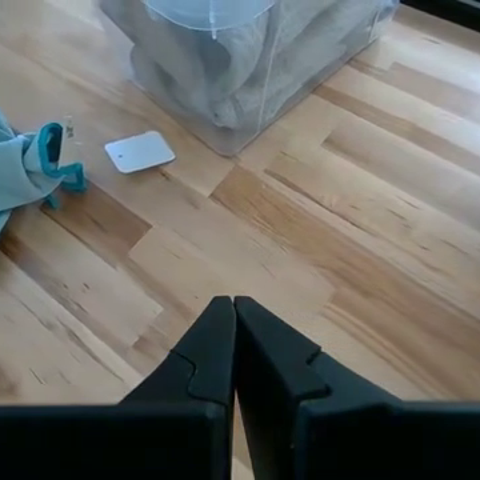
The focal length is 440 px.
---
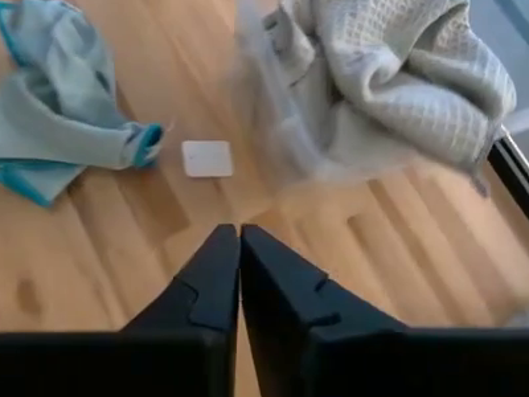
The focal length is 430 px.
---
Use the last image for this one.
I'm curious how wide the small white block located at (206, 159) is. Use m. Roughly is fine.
It's about 0.05m across.
